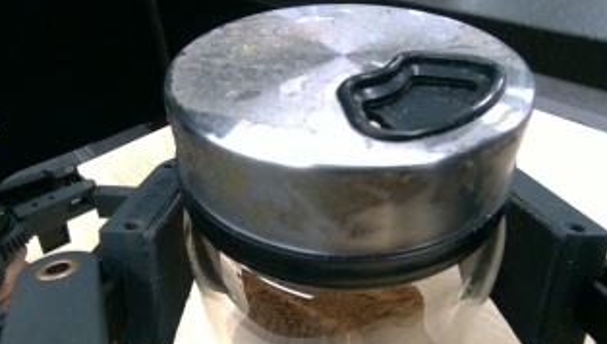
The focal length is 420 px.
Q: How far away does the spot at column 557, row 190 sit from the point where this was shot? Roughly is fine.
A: 39 centimetres.
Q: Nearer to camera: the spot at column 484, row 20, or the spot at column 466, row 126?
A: The spot at column 466, row 126.
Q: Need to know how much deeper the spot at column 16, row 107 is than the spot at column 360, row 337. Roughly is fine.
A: 104 centimetres.
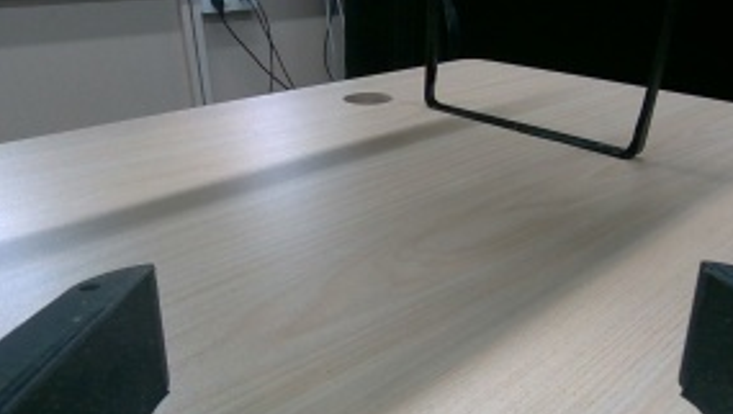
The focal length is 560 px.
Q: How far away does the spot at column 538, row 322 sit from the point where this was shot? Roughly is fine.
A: 22 centimetres.
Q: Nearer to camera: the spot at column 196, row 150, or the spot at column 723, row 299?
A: The spot at column 723, row 299.
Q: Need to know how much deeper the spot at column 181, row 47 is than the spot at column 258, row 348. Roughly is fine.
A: 141 centimetres.
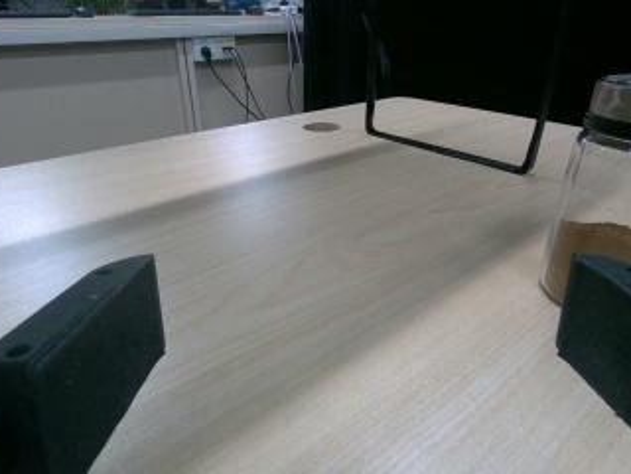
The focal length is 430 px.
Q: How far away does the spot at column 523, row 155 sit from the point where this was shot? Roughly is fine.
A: 44 centimetres.
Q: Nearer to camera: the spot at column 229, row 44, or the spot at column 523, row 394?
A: The spot at column 523, row 394.
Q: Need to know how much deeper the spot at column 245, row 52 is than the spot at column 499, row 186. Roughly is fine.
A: 133 centimetres.
